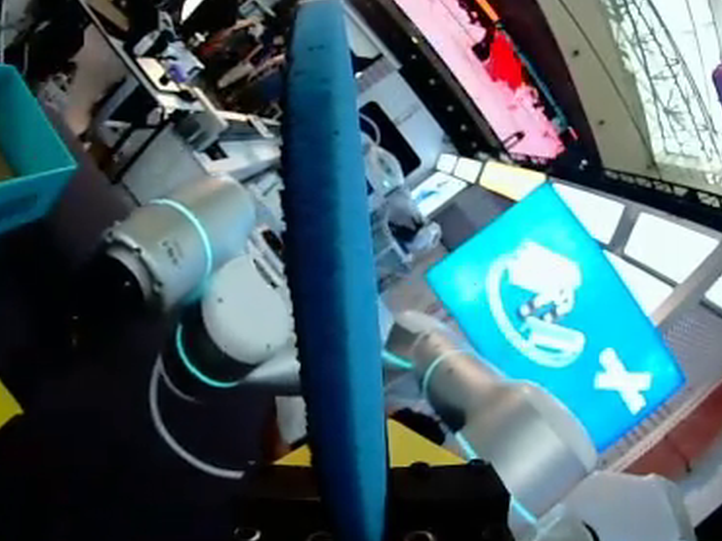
So how far away from us is the point at (213, 377) in this picture? about 0.404 m
is the point at (151, 237) behind the point at (420, 6) depth-wise no
Depth-wise, how much farther is the point at (601, 100) than the point at (69, 391)? about 4.296 m
Work out how far the point at (227, 508) is from the point at (151, 237). about 0.538 m
Find the distance between the point at (227, 508) and the camera. about 0.615 m
What distance is there between the point at (28, 227) and the point at (420, 6)? about 6.545 m
From where this photo was taken, how far away is the point at (28, 227)? about 0.579 m
Measure how far the point at (213, 377) and the point at (69, 391) are from each other. about 0.311 m
